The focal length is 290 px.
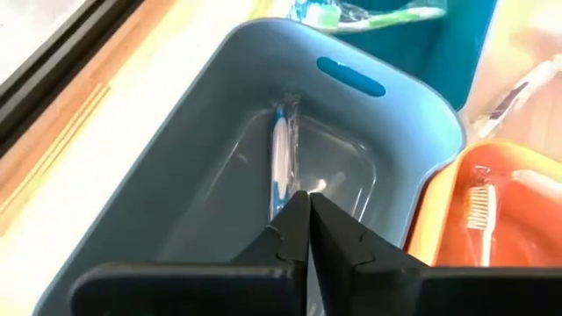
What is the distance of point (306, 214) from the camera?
85mm

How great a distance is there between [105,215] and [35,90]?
0.147 m

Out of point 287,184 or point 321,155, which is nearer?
point 287,184

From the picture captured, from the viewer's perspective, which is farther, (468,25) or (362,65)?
(468,25)

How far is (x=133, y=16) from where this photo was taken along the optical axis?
242 mm

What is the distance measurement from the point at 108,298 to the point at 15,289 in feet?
0.689

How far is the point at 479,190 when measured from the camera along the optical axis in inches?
7.35

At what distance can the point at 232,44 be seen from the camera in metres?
0.157

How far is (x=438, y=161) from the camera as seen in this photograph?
0.167m

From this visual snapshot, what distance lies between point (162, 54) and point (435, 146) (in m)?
0.219

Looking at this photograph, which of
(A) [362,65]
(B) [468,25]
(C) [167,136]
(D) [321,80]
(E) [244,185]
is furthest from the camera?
(B) [468,25]

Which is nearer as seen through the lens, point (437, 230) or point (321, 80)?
point (437, 230)

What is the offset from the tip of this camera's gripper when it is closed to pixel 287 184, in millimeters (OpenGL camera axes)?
(-7, 2, -91)

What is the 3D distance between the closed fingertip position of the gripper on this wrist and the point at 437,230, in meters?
0.075

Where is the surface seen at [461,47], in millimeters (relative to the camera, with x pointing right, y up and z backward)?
(143, 90, -225)

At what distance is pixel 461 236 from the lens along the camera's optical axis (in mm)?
190

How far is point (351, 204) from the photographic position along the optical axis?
215 mm

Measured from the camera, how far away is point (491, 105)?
0.854ft

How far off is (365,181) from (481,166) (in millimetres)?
76

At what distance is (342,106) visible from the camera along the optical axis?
0.663 feet

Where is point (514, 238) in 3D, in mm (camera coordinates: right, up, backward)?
(179, -60, -218)

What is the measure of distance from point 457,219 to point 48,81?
1.002ft

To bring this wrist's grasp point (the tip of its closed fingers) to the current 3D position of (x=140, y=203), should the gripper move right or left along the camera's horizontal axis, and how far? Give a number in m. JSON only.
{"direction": "left", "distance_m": 0.081}

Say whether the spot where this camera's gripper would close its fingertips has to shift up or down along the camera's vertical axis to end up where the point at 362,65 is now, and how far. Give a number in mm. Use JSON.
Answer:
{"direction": "up", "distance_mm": 74}

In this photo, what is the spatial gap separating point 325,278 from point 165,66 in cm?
21.8

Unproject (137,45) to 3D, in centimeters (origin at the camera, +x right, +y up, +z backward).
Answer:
(-12.1, 9.6, -23.6)

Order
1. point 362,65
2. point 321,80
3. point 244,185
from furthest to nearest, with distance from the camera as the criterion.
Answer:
point 244,185 > point 321,80 > point 362,65
